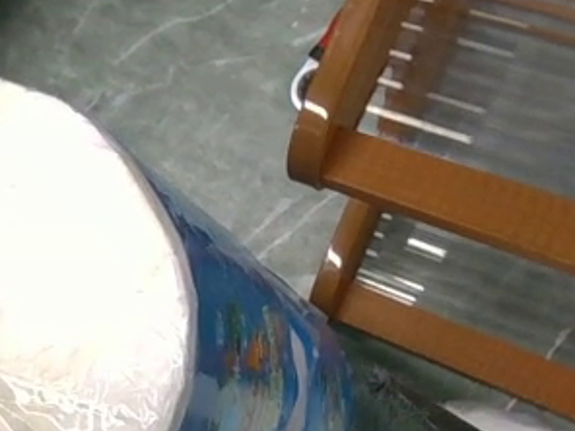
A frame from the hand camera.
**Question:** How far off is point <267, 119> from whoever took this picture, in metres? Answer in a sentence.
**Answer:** From where the picture was taken, point <267, 119> is about 0.463 m away.

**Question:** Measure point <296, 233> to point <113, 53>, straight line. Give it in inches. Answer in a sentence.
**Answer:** Point <296, 233> and point <113, 53> sit about 6.0 in from each other.

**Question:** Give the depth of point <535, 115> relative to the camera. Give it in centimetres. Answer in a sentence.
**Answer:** In this image, the depth of point <535, 115> is roughly 43.5 cm.

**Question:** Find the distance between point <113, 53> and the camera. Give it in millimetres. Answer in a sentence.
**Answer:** Point <113, 53> has a depth from the camera of 488 mm.

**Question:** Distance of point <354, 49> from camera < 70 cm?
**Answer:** yes

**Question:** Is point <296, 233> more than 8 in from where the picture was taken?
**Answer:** yes

